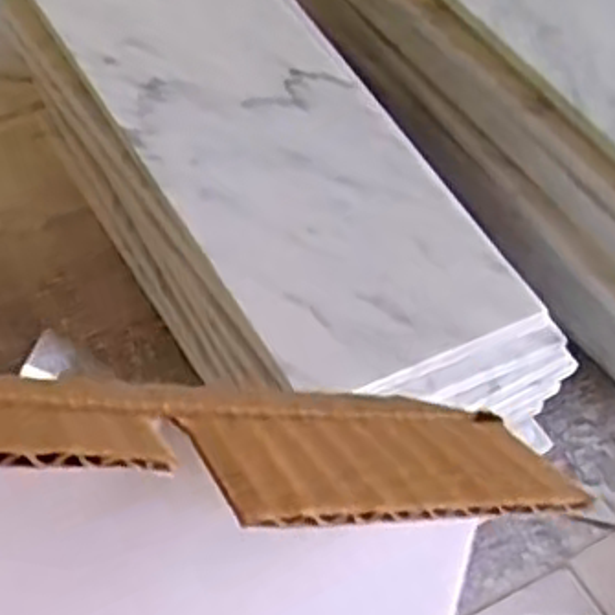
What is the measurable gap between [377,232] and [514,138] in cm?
15.9

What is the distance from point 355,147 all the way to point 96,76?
0.568ft

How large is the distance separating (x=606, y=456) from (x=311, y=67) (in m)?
0.334

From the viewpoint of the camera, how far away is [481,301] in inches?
22.40

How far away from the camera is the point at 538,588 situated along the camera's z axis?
632mm

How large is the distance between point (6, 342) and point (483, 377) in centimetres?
36.1

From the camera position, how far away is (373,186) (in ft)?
2.034

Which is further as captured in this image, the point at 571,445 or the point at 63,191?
the point at 63,191

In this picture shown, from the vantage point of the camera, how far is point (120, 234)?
727 millimetres

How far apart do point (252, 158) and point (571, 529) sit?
1.049 ft

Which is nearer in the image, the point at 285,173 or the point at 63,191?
the point at 285,173

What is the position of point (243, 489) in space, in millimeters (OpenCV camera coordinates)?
(-11, 30, 170)

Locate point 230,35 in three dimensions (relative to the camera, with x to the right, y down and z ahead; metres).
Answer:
(-0.052, -0.181, 0.701)

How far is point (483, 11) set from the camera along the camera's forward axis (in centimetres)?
69.9

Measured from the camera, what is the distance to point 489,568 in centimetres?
65.1

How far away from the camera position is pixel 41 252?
2.598 ft

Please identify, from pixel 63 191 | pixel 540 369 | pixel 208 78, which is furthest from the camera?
pixel 63 191

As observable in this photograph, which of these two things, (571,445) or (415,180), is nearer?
(415,180)

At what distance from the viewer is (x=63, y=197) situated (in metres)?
0.820

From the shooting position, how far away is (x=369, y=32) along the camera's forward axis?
80.8 cm

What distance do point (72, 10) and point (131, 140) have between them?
13.3cm

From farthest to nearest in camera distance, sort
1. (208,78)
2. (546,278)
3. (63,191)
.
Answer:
(63,191), (546,278), (208,78)

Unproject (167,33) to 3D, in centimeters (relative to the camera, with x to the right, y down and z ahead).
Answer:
(-9.2, -18.0, 69.4)
